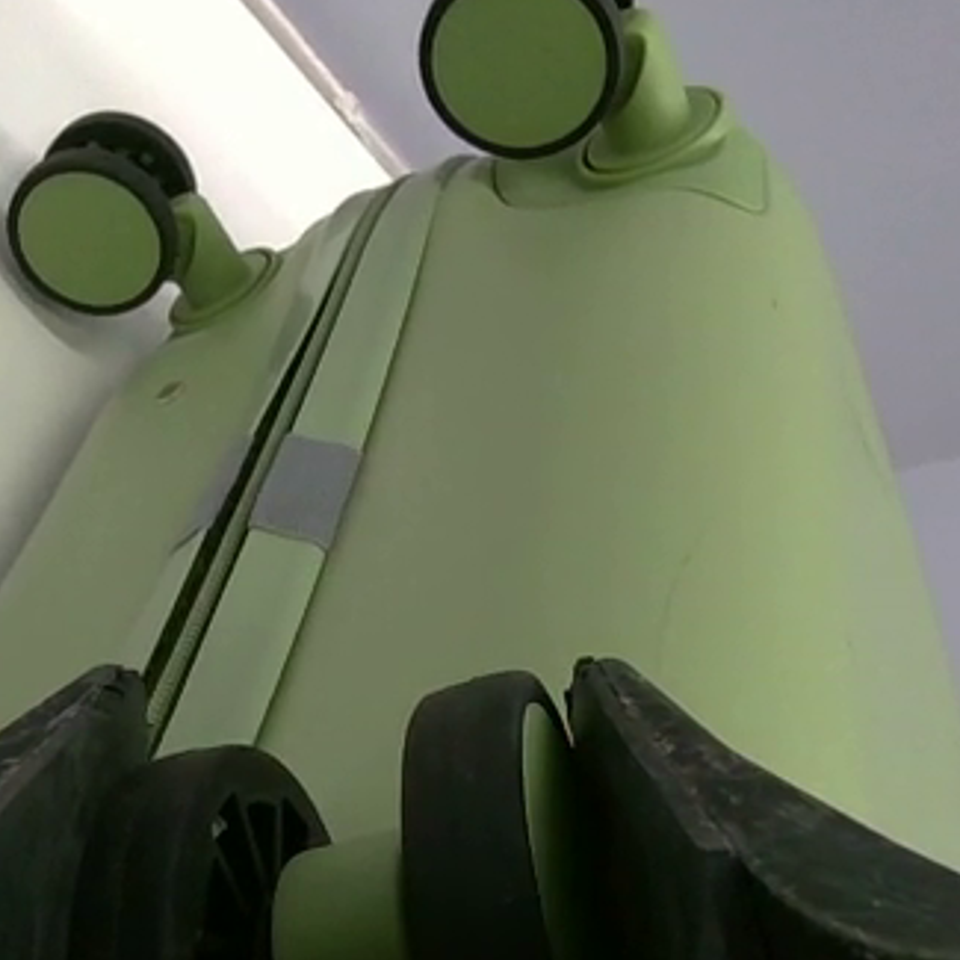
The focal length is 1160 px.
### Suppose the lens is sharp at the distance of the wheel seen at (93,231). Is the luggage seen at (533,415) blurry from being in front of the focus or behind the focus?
In front of the focus

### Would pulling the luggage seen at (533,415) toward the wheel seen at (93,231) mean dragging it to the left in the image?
Yes

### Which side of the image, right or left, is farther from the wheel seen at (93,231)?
Right

